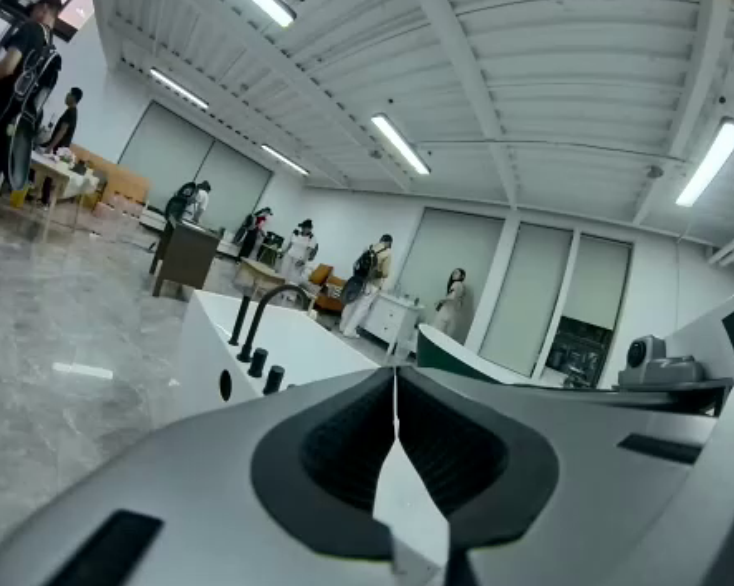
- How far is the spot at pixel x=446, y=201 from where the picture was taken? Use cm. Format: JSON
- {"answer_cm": 411.8}
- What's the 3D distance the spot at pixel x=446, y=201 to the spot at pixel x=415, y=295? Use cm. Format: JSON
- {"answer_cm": 180.1}
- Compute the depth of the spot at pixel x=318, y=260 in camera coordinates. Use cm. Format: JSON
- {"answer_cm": 579.7}
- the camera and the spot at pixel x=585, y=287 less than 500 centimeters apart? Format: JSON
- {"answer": true}
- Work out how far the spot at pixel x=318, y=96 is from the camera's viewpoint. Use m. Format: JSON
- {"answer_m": 2.528}
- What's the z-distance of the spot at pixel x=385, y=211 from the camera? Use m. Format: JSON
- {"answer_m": 4.882}
